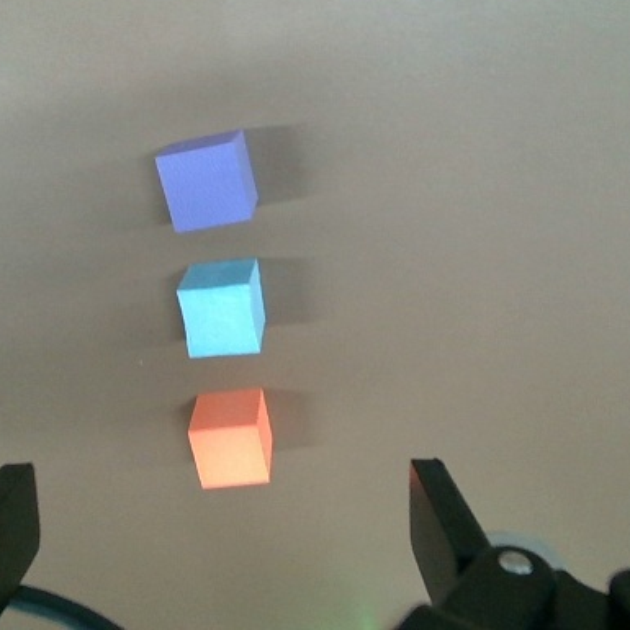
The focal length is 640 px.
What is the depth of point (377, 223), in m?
0.533
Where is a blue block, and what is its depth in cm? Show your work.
Location: (220, 293)
Opposite edges: (216, 261), (227, 354)
Apparent size = sqrt((227 - 216)^2 + (354 - 261)^2) = 94 px
Real size: about 8.1 cm
Depth = focal length * real size / apparent size = 640 * 8.1 / 94 = 55.1 cm
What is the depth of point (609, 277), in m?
0.531
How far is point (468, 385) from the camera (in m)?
0.578
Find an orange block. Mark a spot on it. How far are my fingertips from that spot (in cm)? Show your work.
Where the fingertips would meet: pixel (224, 470), depth: about 16.4 cm
Orange block: pixel (231, 434), depth: about 54.7 cm
Forward = object depth - fingertip depth = 54.7 - 16.4 = 38.3 cm
Right of the fingertips: about -1.9 cm
Down from the fingertips: about 10.8 cm
Straight-line distance = sqrt(forward^2 + right^2 + down^2) = sqrt(38.3^2 + (-1.9)^2 + 10.8^2) = 39.8 cm
